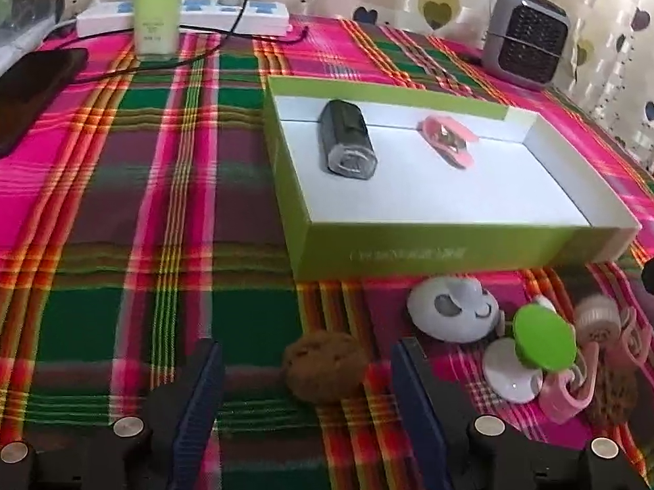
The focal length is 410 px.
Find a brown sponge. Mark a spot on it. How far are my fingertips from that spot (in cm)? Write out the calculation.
Where the fingertips would meet: pixel (306, 350), depth ≈ 13.1 cm
Brown sponge: pixel (326, 367), depth ≈ 13.1 cm
Ahead = object depth - fingertip depth = 13.1 - 13.1 = 0.0 cm
Right of the fingertips ≈ 0.7 cm
Down from the fingertips ≈ 0.6 cm
Total distance = √(ahead² + right² + down²) = √(0.0² + 0.7² + 0.6²) = 0.9 cm
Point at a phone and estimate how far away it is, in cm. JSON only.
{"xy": [10, 104], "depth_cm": 23.7}
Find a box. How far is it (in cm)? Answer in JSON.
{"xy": [444, 248], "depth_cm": 18.0}
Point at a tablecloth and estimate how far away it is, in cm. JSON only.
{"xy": [176, 204], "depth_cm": 20.2}
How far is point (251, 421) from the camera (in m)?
0.132
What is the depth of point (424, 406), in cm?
8.6
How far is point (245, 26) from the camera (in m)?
0.409
